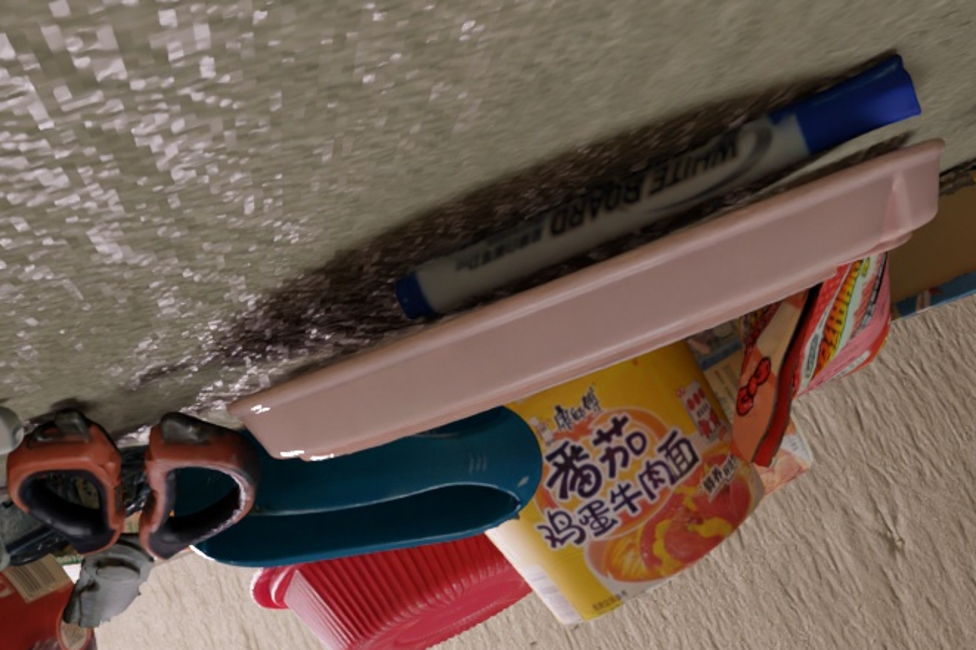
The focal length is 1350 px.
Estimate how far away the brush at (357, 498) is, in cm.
51.3
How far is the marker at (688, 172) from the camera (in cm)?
36.6
